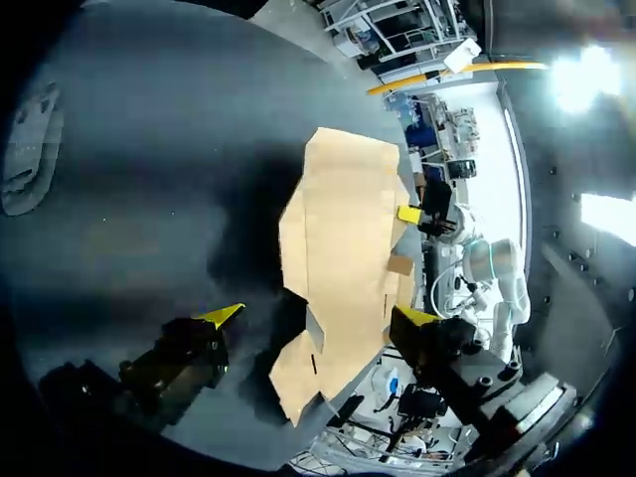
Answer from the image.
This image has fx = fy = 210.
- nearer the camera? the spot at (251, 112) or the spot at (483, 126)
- The spot at (251, 112)
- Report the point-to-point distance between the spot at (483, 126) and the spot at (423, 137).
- About 1.57 meters
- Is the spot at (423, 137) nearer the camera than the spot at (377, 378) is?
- No
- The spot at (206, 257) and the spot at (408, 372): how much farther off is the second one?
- About 3.46 meters
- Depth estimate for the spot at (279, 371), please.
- About 0.20 meters
